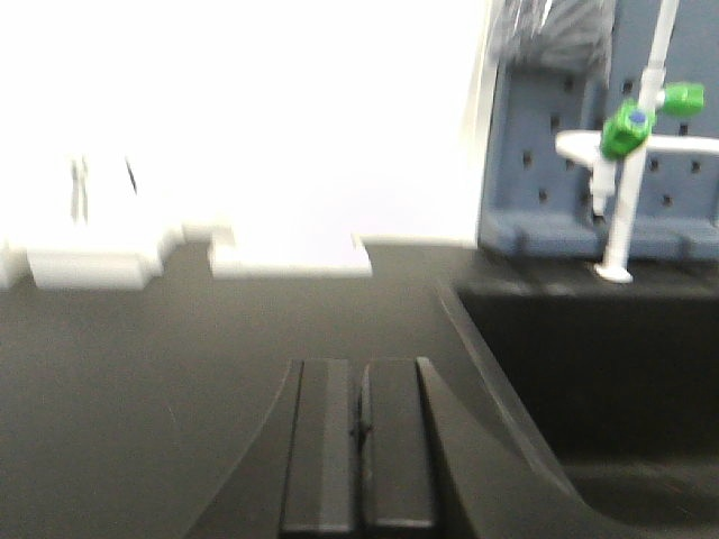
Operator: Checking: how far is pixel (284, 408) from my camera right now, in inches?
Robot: 3.9 in
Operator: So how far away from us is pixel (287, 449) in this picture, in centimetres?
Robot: 8.8 cm
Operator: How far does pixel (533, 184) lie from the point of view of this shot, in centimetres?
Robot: 90.2 cm
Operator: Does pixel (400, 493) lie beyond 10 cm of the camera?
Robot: No
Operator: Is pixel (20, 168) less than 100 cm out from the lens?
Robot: Yes
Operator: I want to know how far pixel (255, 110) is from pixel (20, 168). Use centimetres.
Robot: 36.3 cm
